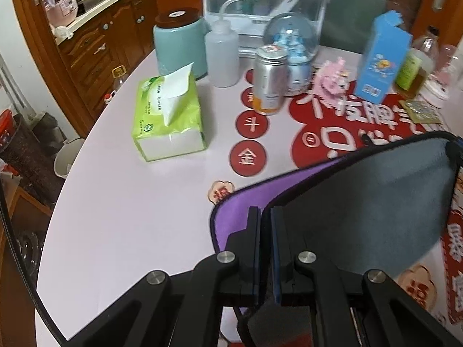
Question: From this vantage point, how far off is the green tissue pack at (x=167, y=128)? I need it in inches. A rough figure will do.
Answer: roughly 11 in

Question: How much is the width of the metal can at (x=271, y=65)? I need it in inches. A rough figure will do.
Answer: roughly 2 in

